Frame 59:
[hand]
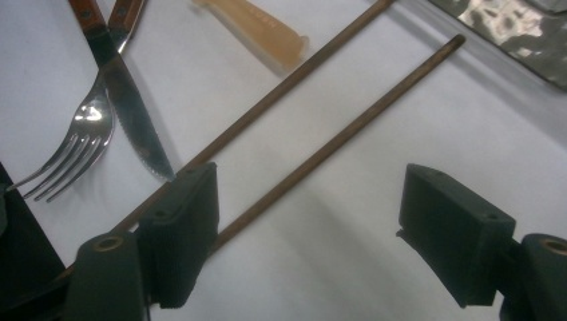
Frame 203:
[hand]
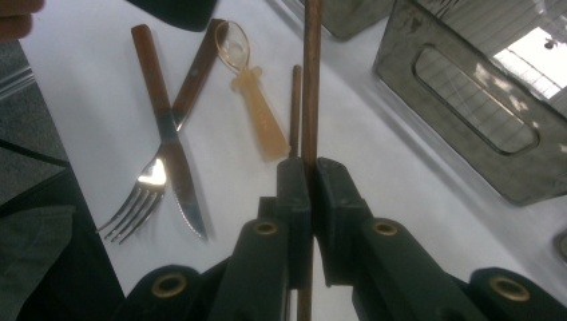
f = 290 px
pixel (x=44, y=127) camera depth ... 99.0 cm
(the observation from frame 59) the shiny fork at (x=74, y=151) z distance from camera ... 15.1 cm
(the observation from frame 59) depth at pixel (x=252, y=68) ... 16.7 cm
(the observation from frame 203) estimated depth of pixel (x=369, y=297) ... 6.1 cm
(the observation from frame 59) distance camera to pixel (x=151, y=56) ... 17.0 cm
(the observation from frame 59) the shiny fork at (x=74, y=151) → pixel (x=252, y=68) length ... 10.5 cm
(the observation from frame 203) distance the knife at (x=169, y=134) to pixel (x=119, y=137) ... 4.3 cm
